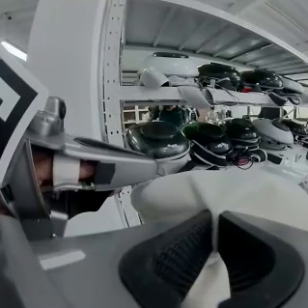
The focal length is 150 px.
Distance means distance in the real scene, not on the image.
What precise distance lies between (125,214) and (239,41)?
120.0cm

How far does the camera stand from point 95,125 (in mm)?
453

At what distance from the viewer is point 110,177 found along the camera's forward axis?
0.466 feet

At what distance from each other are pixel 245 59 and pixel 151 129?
1133 millimetres

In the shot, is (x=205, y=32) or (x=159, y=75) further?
(x=205, y=32)

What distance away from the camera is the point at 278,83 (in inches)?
25.74

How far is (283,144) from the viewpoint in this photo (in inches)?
31.27

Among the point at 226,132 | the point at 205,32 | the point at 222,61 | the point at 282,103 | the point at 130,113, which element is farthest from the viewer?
the point at 130,113

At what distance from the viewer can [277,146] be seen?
82.2cm

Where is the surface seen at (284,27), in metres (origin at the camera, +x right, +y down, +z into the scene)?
(1.871, -2.141, 1.202)

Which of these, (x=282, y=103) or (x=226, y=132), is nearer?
(x=282, y=103)

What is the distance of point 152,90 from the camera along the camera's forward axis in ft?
1.73

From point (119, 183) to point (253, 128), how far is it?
101.6 cm

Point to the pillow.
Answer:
(229,192)

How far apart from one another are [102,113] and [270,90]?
96.2 cm

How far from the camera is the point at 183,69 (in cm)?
56.3

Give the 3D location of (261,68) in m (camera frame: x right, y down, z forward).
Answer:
(1.096, -0.964, 1.140)

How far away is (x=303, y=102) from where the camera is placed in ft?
2.10
